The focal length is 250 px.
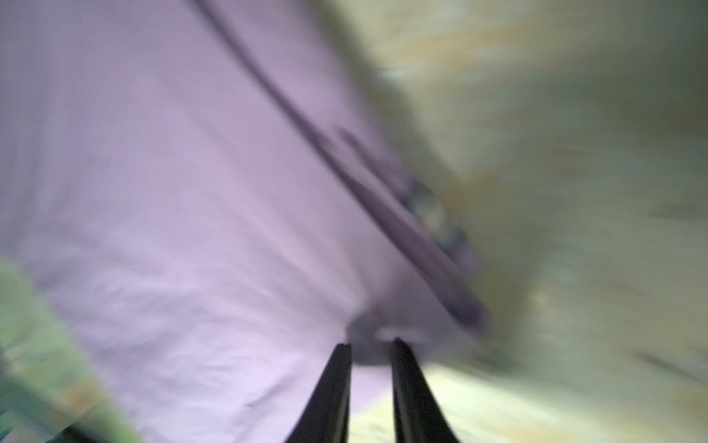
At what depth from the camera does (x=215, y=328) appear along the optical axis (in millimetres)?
120

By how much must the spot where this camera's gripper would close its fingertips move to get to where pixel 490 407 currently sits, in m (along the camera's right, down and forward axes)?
(0.051, 0.018, 0.001)

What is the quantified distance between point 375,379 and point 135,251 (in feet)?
0.419

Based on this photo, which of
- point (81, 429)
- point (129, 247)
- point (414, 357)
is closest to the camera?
point (414, 357)

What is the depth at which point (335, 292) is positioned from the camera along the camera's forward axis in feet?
0.334

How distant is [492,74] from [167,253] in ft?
0.472

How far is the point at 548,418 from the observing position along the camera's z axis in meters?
0.089

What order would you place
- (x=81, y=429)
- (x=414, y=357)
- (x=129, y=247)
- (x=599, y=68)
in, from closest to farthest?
(x=599, y=68) < (x=414, y=357) < (x=129, y=247) < (x=81, y=429)

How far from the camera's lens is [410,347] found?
0.097 meters

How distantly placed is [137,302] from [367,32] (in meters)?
0.165

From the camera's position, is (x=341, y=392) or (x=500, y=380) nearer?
(x=341, y=392)

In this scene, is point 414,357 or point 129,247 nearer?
point 414,357

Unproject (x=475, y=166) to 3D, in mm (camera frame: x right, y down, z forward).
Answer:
(36, -15, 77)

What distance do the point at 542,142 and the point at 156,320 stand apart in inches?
7.30

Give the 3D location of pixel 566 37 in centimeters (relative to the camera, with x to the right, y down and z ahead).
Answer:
(5.2, -4.2, 6.2)

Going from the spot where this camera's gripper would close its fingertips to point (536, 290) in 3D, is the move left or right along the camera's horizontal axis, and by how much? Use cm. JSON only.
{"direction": "right", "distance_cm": 5.7}

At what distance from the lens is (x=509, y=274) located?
81 millimetres

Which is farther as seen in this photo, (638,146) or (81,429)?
(81,429)

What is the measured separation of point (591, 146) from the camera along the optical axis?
0.066 meters

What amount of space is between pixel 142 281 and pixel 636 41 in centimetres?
20.1

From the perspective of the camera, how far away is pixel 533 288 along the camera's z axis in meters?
0.080

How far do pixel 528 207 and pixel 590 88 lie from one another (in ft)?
0.103

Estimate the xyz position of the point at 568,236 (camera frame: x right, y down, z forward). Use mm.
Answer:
(62, 5, 73)

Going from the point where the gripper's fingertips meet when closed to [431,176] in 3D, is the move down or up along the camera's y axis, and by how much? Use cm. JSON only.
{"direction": "up", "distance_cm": 6.3}

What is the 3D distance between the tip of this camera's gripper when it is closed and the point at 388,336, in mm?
14

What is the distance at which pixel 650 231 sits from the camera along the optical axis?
0.066 metres

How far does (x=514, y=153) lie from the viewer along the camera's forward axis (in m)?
0.072
